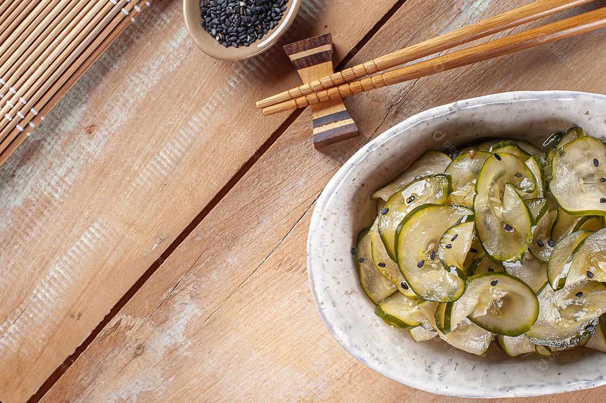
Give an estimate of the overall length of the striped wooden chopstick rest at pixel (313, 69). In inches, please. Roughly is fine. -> 2
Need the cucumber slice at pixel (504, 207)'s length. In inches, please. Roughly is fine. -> 2
